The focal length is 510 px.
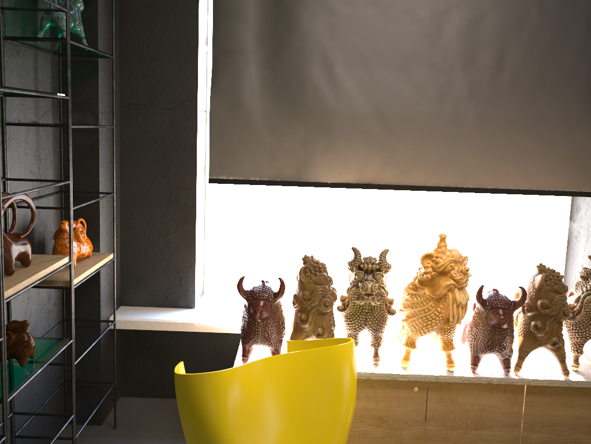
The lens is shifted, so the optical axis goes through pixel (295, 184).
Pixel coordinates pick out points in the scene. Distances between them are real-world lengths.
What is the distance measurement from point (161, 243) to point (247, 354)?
2.98 ft

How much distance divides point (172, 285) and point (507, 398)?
6.07 feet

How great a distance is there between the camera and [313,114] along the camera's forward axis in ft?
9.26

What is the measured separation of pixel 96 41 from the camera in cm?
253

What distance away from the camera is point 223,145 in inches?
113

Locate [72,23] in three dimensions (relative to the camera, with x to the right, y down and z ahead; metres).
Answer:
(-1.00, -0.72, 2.28)

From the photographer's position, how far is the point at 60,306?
8.59 ft

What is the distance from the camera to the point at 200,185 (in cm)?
302

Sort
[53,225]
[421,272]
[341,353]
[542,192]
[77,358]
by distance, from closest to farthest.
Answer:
1. [341,353]
2. [421,272]
3. [53,225]
4. [77,358]
5. [542,192]

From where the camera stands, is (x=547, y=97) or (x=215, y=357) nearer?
(x=547, y=97)

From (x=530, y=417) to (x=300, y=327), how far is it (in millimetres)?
1170

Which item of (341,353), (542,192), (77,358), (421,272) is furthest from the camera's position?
(542,192)

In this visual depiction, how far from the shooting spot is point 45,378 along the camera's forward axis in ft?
8.18

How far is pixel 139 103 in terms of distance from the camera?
2.86 m

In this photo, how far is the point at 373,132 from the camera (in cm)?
285

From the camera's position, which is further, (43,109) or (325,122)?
(325,122)

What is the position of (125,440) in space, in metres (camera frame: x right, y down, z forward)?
(-0.88, 1.32, 2.64)

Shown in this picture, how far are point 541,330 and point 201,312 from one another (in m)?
1.77

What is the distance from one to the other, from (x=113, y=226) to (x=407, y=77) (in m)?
1.76

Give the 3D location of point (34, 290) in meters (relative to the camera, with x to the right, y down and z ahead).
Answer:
(-1.20, 0.49, 2.35)

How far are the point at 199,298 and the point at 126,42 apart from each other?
154cm

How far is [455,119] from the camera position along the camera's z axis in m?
2.84
